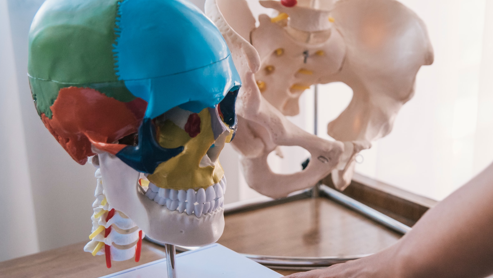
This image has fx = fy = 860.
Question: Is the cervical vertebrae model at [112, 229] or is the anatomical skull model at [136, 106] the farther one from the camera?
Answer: cervical vertebrae model

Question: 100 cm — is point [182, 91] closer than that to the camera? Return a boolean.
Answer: True

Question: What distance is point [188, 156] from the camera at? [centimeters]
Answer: 64.1

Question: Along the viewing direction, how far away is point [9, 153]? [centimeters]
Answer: 94.2

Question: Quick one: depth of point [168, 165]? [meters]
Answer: 0.635

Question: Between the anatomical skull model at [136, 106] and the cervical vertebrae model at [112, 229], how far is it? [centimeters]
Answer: 14.6

